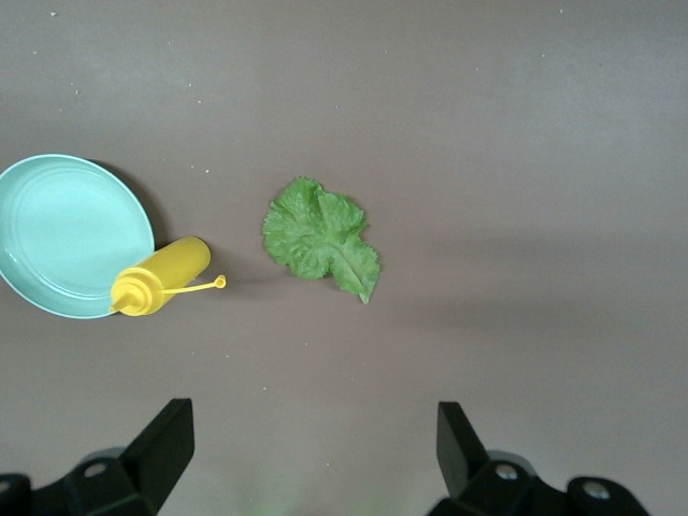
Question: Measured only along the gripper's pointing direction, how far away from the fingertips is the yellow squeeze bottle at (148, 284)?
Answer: The yellow squeeze bottle at (148, 284): 0.212 m.

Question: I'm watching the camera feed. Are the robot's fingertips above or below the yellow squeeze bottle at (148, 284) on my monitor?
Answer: In the photo, the robot's fingertips are below the yellow squeeze bottle at (148, 284).

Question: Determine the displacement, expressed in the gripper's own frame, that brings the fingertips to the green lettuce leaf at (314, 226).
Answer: It's 0.025 m to the left, 0.061 m up and 0.341 m forward in the gripper's frame.

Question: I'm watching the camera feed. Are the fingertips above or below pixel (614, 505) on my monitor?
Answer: In the frame, the fingertips are above pixel (614, 505).

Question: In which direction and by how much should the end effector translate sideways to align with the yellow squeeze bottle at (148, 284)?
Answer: From here, 0.165 m to the left.

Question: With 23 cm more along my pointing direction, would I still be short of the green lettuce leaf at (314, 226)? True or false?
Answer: true

